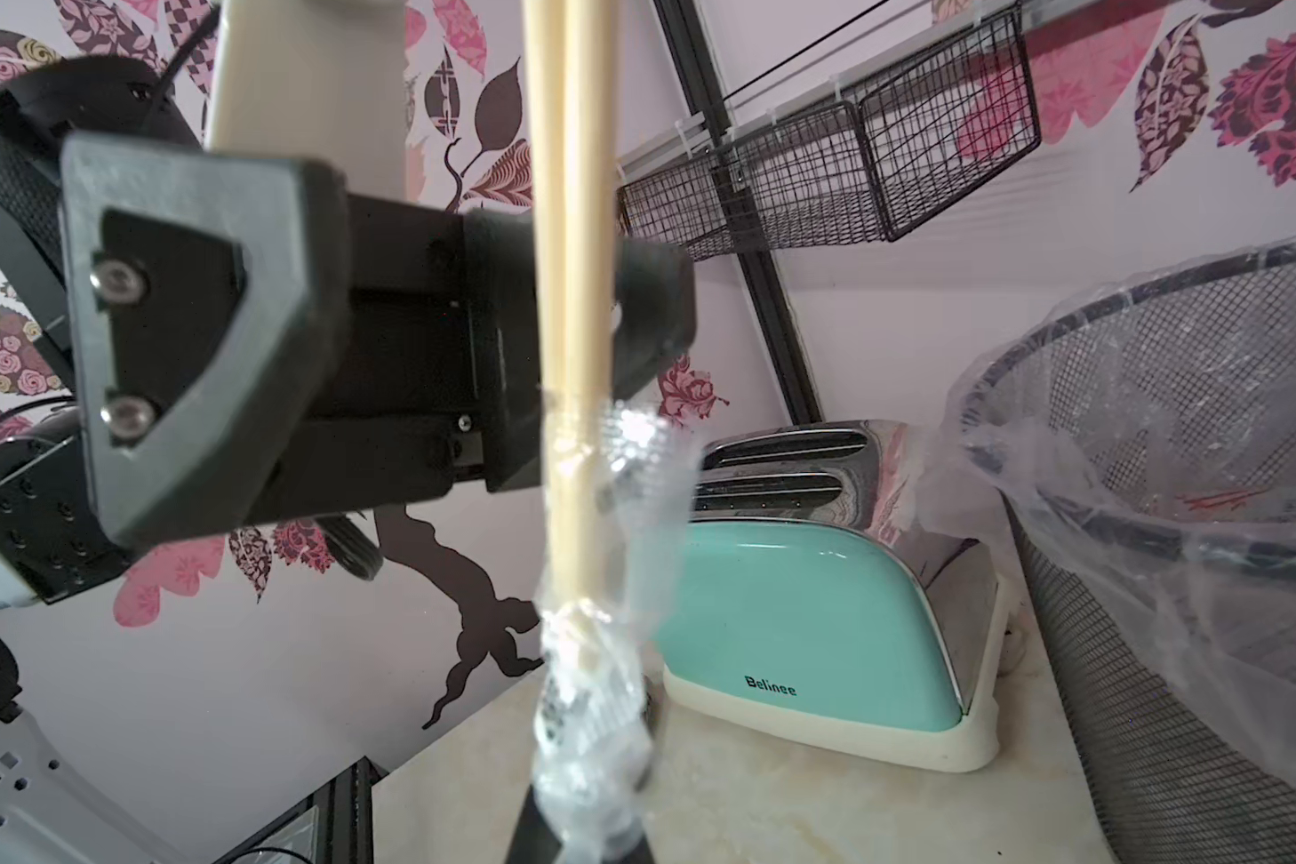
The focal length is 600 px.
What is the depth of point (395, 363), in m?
0.15
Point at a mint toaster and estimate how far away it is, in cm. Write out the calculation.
Pixel: (829, 637)
Edges: (815, 745), (888, 421)
Apparent size = √((888 − 815)² + (745 − 421)²) = 332 px
Actual size ≈ 24.4 cm
Depth = focal length × actual size ÷ apparent size = 600 × 24.4 ÷ 332 = 44.1 cm
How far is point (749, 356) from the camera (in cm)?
83.6
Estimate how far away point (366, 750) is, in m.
0.76
